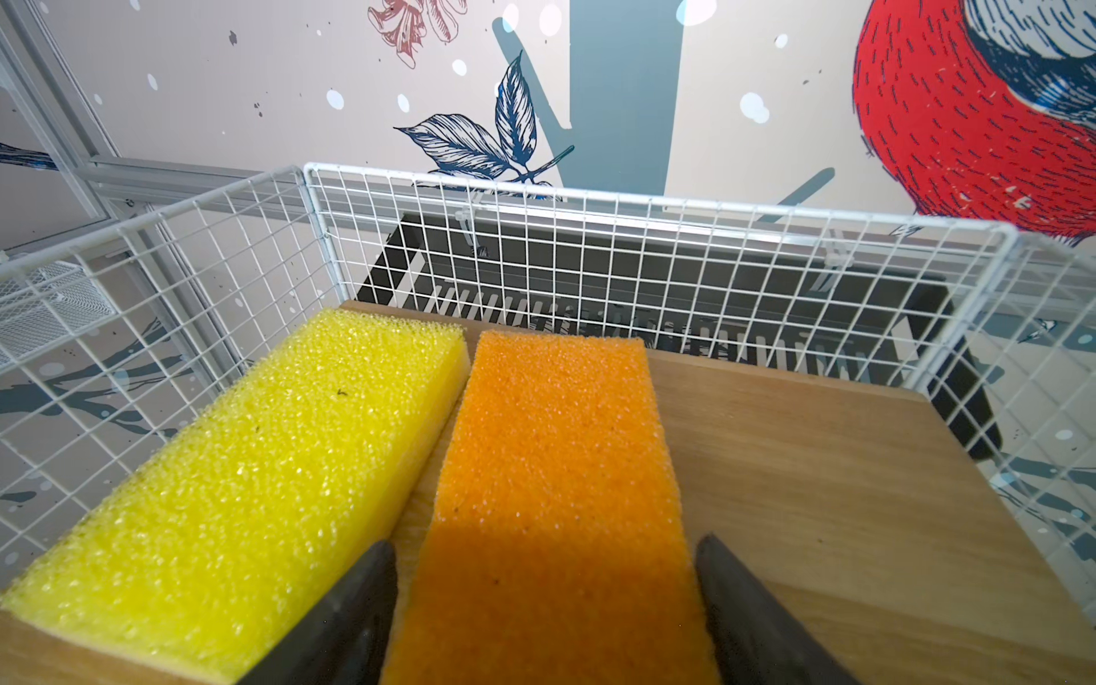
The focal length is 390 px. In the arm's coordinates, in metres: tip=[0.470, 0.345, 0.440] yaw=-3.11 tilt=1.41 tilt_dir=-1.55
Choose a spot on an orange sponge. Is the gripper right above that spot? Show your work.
Orange sponge: at (557, 462)
Spot straight below the gripper: (542, 556)
Error right in the picture ≈ 0.005 m
Error up in the picture ≈ 0.026 m
Picture right, in the arm's axes = (cos(yaw), sin(yaw)) = (cos(-3.11), sin(-3.11)) = (-1.000, -0.032)
Picture up, in the arm's axes = (-sin(yaw), cos(yaw)) = (0.032, -1.000)
Move = error right × picture right + error up × picture up = 0.005 × (-1.000, -0.032) + 0.026 × (0.032, -1.000) = (-0.004, -0.026) m
Target = tip + move = (0.470, 0.345) + (-0.004, -0.026) = (0.466, 0.319) m
Length of the move = √((-0.004)² + (-0.026)²) = 0.026 m
Lined up (within 0.02 m)? 0.026 ≥ 0.02, so no
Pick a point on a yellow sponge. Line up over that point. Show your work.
Yellow sponge: at (249, 474)
Spot straight below the gripper: (542, 556)
Error right in the picture ≈ -0.082 m
Error up in the picture ≈ 0.021 m
Picture right, in the arm's axes = (cos(yaw), sin(yaw)) = (cos(-3.11), sin(-3.11)) = (-1.000, -0.032)
Picture up, in the arm's axes = (-sin(yaw), cos(yaw)) = (0.032, -1.000)
Move = error right × picture right + error up × picture up = -0.082 × (-1.000, -0.032) + 0.021 × (0.032, -1.000) = (0.083, -0.018) m
Target = tip + move = (0.470, 0.345) + (0.083, -0.018) = (0.553, 0.327) m
Length of the move = √(0.083² + (-0.018)²) = 0.085 m
Lined up to begin with (within 0.02 m)? 0.085 ≥ 0.02, so no
